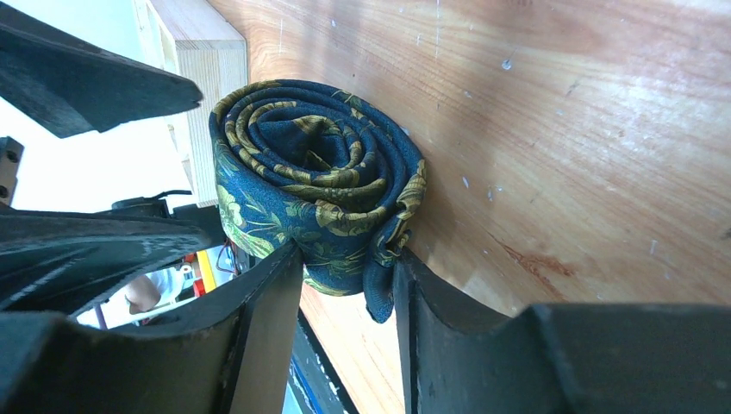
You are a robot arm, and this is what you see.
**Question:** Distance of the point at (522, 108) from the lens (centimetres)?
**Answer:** Estimated at 10.5 centimetres.

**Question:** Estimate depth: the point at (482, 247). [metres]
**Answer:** Estimated at 0.129 metres.

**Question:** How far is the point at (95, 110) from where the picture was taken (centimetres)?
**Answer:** Depth: 17.6 centimetres.

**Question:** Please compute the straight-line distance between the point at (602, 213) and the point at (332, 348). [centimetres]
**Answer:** 23.3 centimetres

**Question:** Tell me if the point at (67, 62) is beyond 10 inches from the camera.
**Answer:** no

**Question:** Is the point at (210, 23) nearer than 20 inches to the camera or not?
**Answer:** yes

